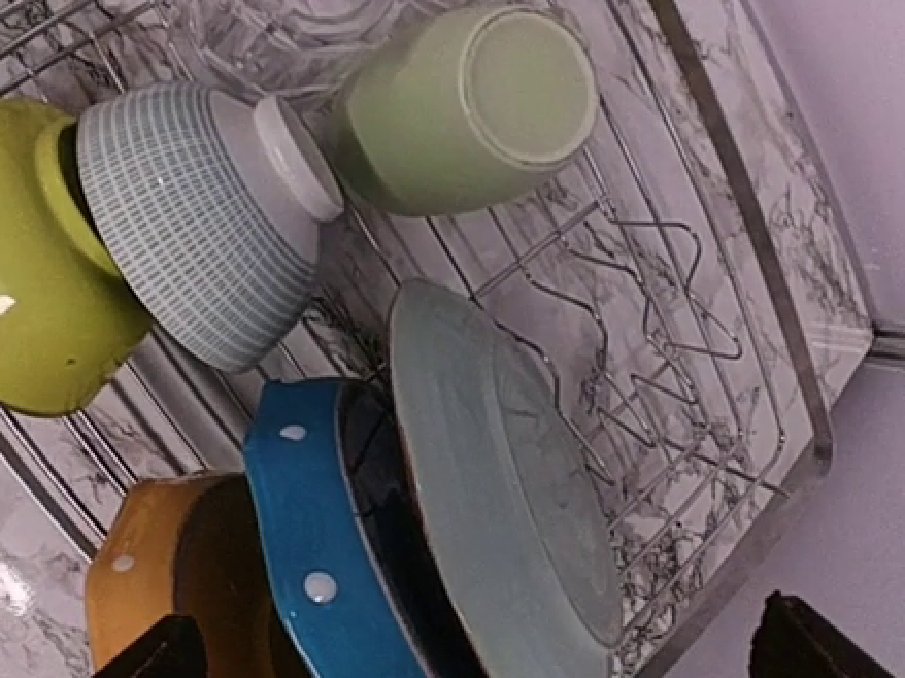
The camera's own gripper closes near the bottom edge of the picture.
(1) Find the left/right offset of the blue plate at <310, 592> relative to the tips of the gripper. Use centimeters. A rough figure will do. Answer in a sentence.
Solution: For the fingers to line up with the blue plate at <310, 592>, the hand should shift 4 cm to the left.
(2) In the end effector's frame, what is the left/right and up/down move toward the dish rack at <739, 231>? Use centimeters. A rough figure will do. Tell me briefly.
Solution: Shift 19 cm to the right and 8 cm down.
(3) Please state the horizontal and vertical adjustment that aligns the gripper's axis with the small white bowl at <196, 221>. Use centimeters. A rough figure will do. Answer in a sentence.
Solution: It's 8 cm to the left and 2 cm up in the gripper's frame.
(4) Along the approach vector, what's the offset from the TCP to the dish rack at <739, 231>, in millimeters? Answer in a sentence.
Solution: Only counting the approach direction, the dish rack at <739, 231> is forward of the fingertip plane by 385 mm.
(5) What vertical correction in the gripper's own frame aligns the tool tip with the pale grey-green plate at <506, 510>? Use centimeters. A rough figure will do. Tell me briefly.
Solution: Shift 6 cm down.
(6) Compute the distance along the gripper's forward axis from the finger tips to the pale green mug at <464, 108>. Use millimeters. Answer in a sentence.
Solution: Along the tool axis, the pale green mug at <464, 108> sits beyond the tool tip by 161 mm.
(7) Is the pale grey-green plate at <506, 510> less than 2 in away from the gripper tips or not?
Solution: no
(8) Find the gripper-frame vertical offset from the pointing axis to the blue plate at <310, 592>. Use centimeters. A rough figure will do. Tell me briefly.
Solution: Shift 5 cm down.
